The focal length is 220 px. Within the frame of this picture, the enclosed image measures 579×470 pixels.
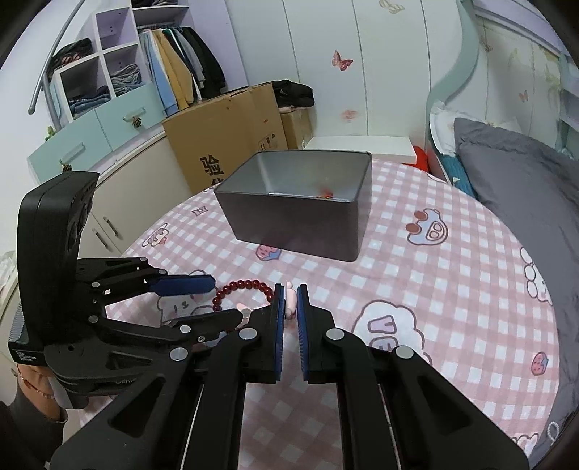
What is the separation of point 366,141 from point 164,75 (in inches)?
46.00

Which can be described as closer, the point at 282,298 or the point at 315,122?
the point at 282,298

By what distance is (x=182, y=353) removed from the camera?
0.06 m

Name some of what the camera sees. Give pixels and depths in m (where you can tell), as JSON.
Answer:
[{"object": "small pink charm", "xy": [288, 300]}, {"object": "cardboard carton", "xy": [224, 145], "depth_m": 0.807}]

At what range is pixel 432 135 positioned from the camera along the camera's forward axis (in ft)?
3.01

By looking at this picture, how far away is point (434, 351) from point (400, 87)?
4.416 ft

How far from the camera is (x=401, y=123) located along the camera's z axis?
43.42 inches

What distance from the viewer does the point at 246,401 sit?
0.408 ft

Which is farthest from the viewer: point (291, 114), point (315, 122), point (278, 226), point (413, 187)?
point (315, 122)

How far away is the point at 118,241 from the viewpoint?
2.432ft

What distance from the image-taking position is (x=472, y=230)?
18.9cm

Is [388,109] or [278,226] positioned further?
[388,109]

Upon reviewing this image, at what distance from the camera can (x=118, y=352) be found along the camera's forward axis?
7.5 cm

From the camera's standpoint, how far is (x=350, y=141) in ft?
3.91

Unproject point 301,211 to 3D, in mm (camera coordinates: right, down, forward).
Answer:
(10, -19, 182)

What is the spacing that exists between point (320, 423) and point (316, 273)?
0.13m

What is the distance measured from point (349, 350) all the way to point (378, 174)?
27.7 centimetres

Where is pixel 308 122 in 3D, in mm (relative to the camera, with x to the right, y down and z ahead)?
(120, -700, 1265)
